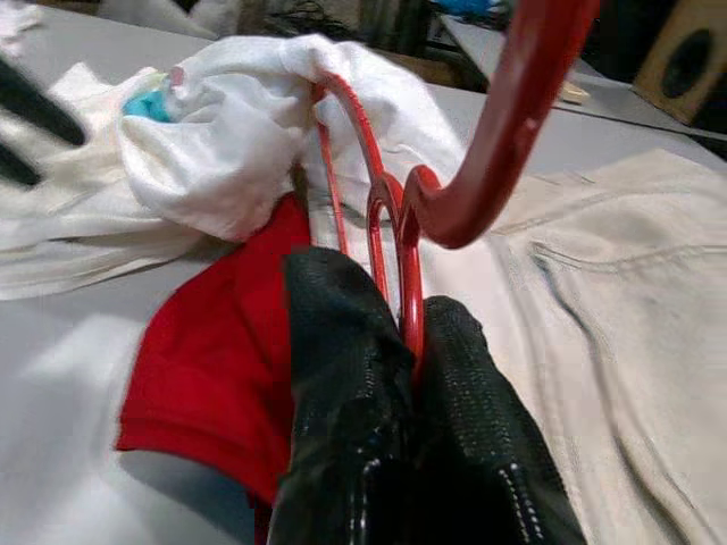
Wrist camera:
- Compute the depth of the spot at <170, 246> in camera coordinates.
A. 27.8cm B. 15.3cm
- A.
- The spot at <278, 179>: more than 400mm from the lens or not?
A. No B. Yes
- A.
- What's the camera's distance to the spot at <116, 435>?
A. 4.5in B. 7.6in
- B.
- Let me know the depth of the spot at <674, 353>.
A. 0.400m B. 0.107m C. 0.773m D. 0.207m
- D.
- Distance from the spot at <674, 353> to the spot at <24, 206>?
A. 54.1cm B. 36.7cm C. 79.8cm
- B.
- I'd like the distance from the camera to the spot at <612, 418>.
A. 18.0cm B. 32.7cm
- A.
